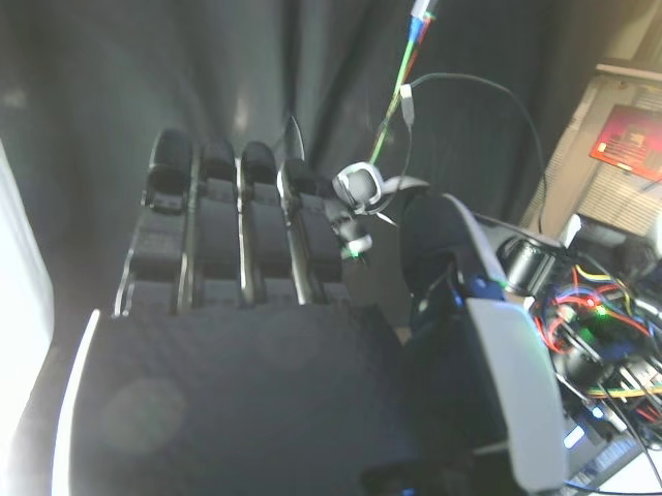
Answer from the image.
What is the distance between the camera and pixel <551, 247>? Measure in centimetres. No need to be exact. 47 centimetres
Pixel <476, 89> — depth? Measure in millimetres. 891 millimetres
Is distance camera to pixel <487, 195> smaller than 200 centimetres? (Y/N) Y
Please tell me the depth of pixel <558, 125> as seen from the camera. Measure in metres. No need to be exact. 1.11 metres
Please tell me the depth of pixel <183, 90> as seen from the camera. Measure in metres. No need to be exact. 0.69 metres
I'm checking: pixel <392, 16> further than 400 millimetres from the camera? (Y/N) Y
